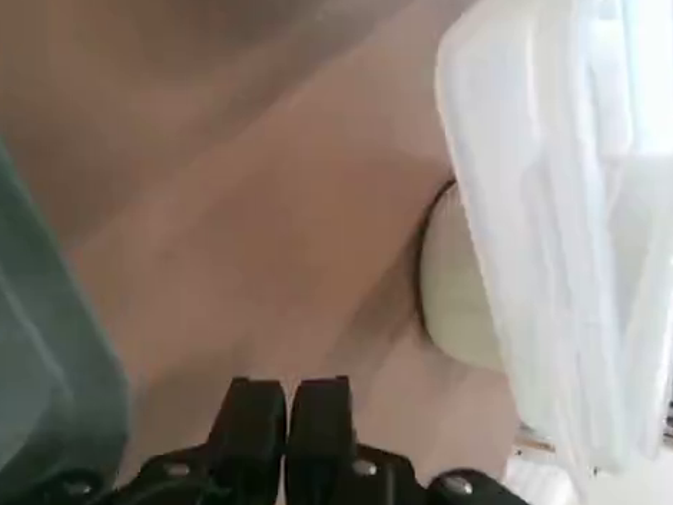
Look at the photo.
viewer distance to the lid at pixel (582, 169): 11 centimetres.
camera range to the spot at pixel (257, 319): 22 centimetres.
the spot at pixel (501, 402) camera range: 58 centimetres.
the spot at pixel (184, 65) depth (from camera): 17 centimetres.
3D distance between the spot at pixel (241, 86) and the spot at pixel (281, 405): 12 centimetres.
